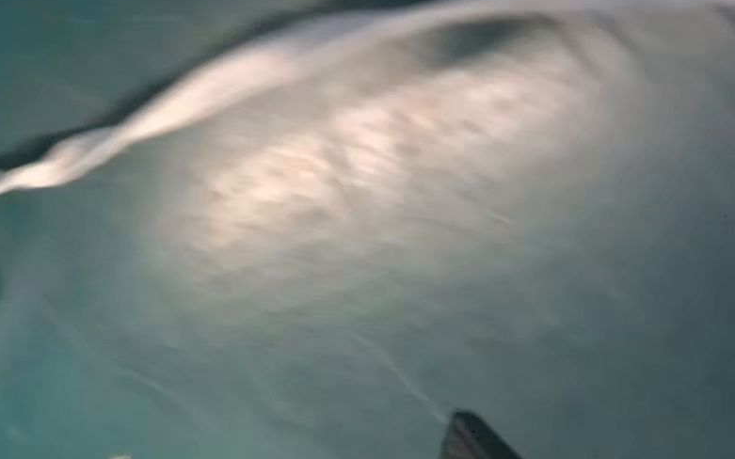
Based on this photo, what's the distance between the surface at (579, 201) and the surface at (336, 39)? Report lengths in cm.
=> ~5.7 cm.
which one closer to camera, the surface at (336, 39) or the surface at (560, 212)?
=> The surface at (336, 39).
Report the depth value at the surface at (501, 161). Report lengths in cm.
=> ~14.3 cm.
What's the depth to the surface at (579, 201)? Report lengths in cm.
=> ~14.7 cm.
